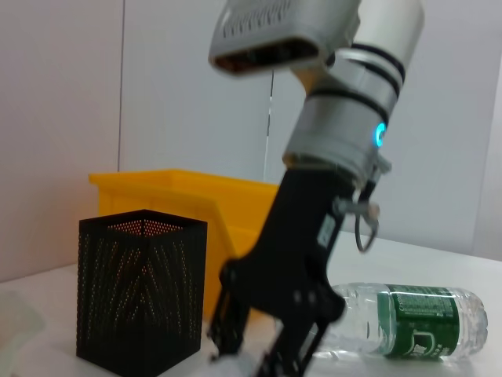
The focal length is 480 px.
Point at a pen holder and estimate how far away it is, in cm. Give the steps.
Pixel: (142, 285)
Opposite edges: (77, 291), (203, 295)
Apparent span = √((203 − 77)² + (295 − 291)²) = 126 px
Actual span ≈ 9.6 cm
Depth = focal length × actual span ÷ apparent span = 480 × 9.6 ÷ 126 = 36.6 cm
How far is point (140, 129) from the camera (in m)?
0.66
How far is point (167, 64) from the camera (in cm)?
68.9
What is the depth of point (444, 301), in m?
0.41
